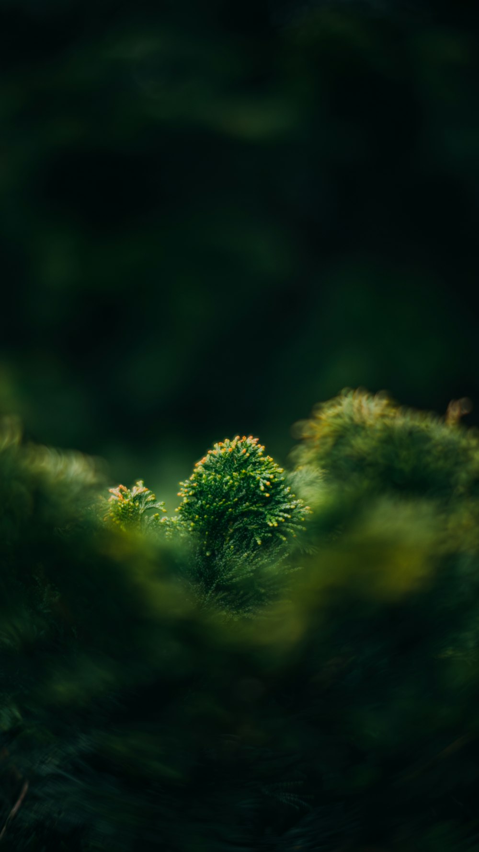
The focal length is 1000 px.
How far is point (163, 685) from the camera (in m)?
0.40
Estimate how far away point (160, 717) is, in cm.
40.3
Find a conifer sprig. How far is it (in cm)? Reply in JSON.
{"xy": [240, 498], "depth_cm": 44.8}
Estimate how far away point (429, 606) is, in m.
0.39
